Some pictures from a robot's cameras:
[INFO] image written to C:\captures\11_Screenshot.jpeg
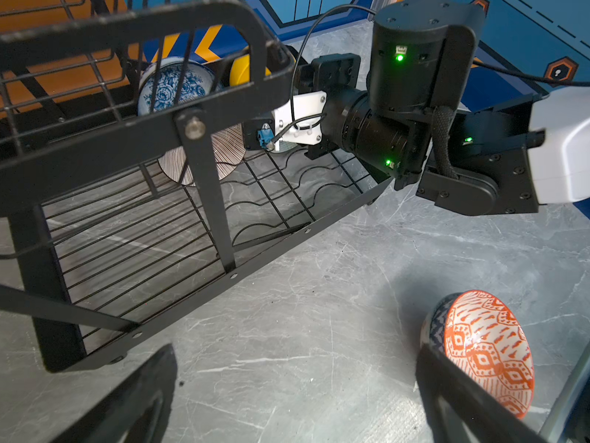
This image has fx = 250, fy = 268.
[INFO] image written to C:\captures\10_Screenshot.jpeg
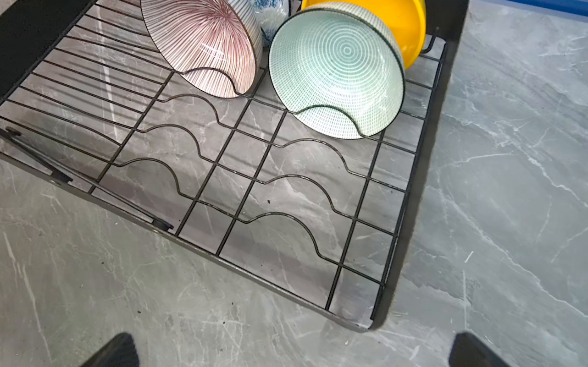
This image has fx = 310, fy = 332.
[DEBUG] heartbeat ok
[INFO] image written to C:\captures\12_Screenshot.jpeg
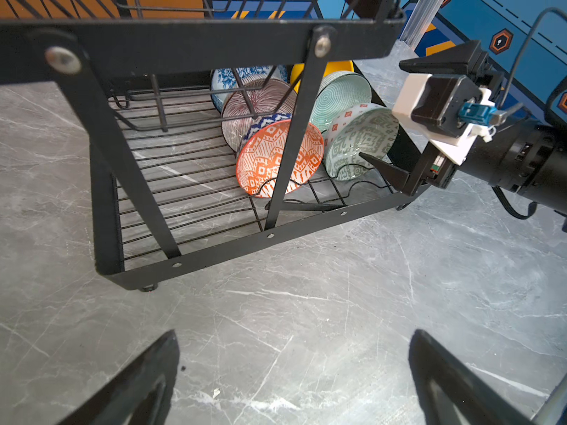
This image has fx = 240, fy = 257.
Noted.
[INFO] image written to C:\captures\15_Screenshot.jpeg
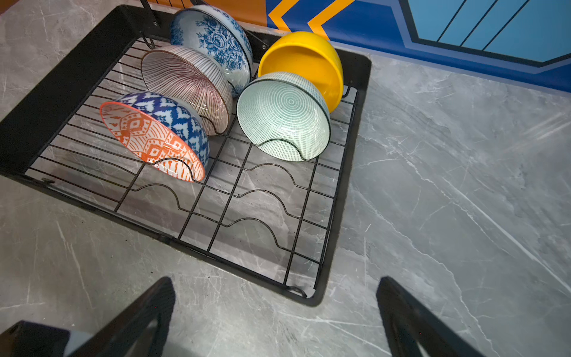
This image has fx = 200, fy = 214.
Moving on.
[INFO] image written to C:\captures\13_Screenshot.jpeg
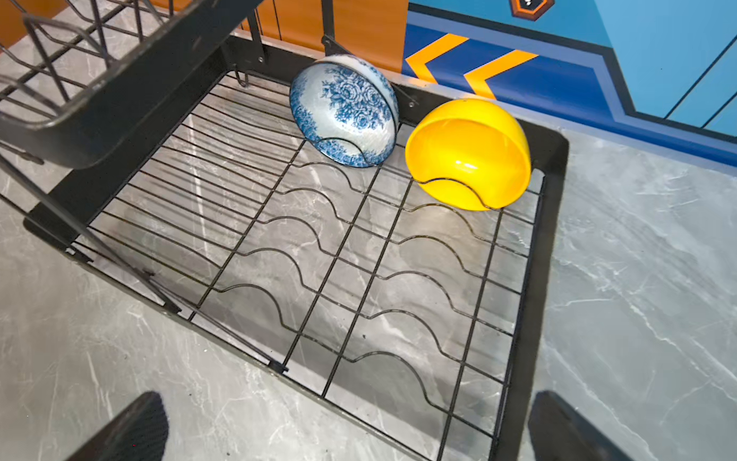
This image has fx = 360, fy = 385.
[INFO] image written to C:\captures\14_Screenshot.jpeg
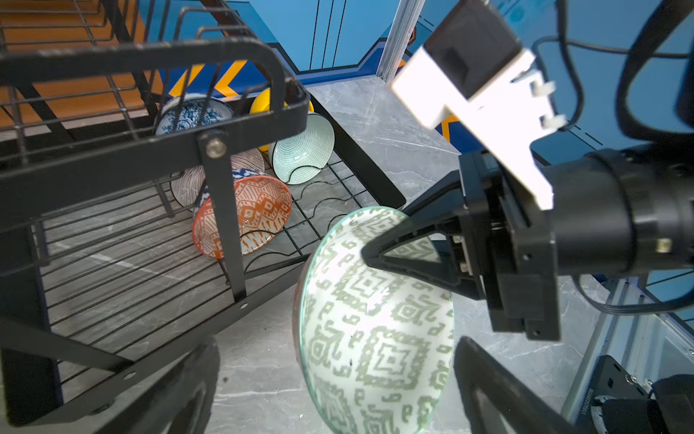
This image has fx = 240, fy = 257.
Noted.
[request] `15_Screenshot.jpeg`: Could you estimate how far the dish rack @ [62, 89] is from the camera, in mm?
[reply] 289 millimeters.
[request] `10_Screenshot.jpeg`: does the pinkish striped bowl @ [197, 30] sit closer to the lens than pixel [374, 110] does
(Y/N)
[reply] N.
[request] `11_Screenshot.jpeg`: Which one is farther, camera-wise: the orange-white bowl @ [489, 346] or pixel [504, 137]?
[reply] The orange-white bowl @ [489, 346].
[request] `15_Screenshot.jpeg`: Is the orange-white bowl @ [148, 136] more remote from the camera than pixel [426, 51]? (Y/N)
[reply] N.
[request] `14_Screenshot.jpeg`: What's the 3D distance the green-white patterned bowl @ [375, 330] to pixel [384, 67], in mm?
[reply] 755 millimeters.
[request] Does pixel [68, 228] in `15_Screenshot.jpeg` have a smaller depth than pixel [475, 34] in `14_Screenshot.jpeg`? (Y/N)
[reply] N.
